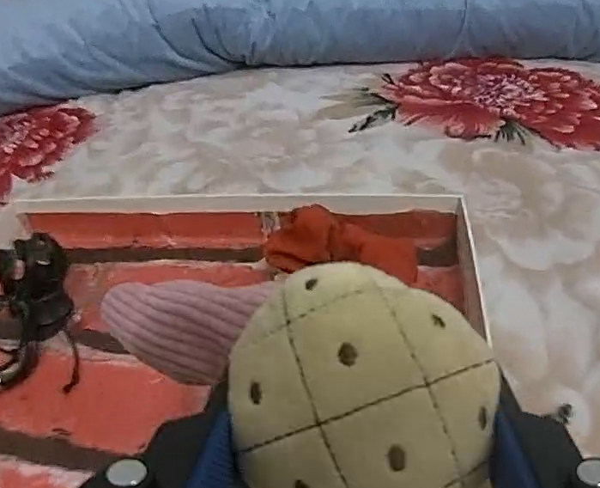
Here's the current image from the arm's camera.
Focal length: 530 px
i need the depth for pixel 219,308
about 13.5 cm
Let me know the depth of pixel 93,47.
about 62.4 cm
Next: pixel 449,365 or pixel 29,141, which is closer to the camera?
pixel 449,365
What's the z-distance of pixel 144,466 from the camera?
about 8.0 cm
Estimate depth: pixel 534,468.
about 7.6 cm
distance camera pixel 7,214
about 35.9 cm
